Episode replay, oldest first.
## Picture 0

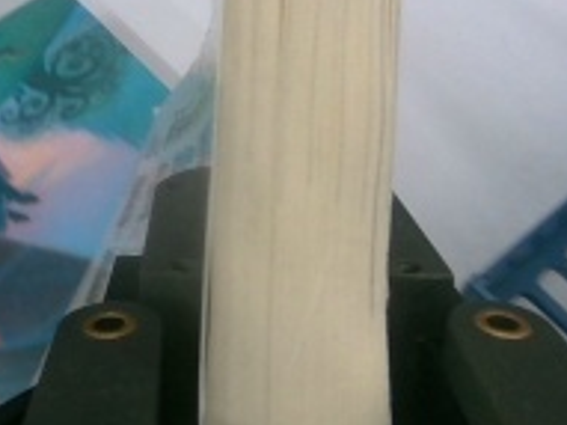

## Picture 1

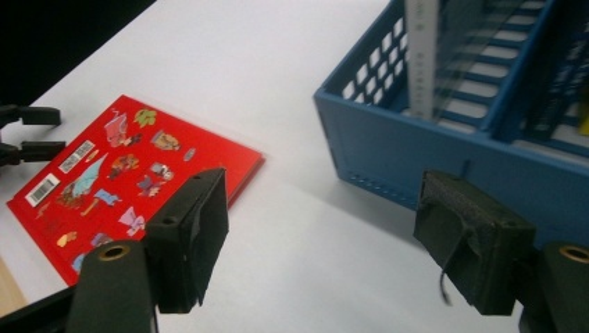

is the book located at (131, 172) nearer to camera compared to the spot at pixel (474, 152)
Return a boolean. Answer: false
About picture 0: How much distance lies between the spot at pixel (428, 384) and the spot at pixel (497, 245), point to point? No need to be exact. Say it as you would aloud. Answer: thirty-one centimetres
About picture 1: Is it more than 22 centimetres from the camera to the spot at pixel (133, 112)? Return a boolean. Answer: true
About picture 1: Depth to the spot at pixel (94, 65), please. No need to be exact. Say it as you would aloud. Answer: forty-eight centimetres
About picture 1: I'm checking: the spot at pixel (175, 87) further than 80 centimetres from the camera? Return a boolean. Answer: false
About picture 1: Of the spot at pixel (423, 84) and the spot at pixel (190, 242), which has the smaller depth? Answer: the spot at pixel (190, 242)
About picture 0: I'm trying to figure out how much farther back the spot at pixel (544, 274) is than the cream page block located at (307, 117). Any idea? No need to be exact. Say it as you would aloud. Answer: twenty-eight centimetres
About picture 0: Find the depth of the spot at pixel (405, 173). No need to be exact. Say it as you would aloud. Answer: thirty-nine centimetres
